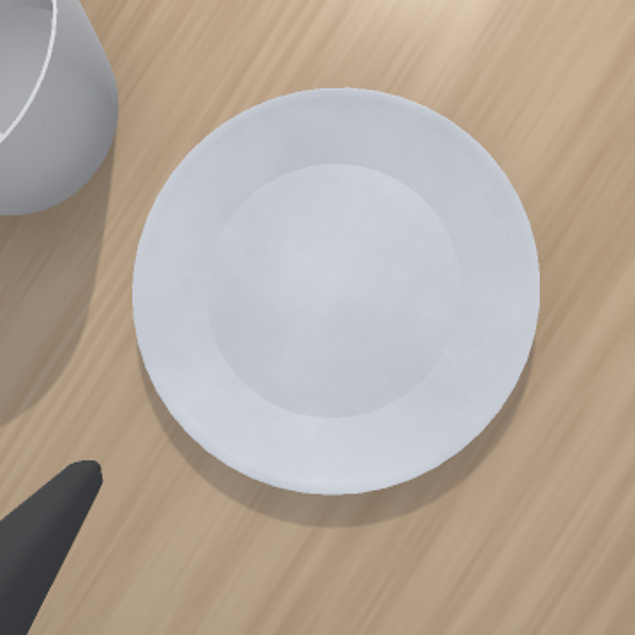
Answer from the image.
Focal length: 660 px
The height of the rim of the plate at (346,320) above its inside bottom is 1.0 centimeters.
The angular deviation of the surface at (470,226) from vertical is 73°.
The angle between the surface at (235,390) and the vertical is 74°.
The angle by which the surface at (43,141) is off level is 82°.
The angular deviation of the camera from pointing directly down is 10°.
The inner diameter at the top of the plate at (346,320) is 16.6 centimeters.
